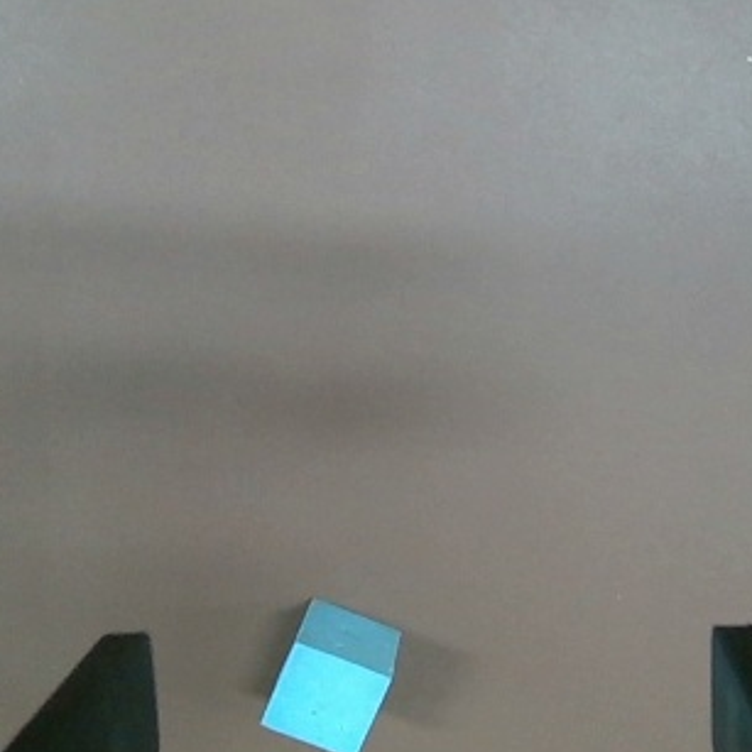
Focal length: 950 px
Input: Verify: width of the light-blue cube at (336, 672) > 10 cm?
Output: No
